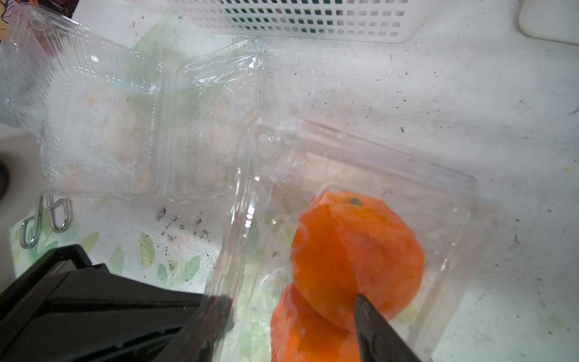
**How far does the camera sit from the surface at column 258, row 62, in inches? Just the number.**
10.4

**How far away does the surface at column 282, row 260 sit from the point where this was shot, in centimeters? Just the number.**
21.4

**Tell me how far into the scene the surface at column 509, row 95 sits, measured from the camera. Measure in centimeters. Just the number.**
19.0

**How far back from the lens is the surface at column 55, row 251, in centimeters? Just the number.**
12.1

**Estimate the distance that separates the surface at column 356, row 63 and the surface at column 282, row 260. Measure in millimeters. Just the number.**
222

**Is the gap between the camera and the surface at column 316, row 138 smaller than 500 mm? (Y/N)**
Y.

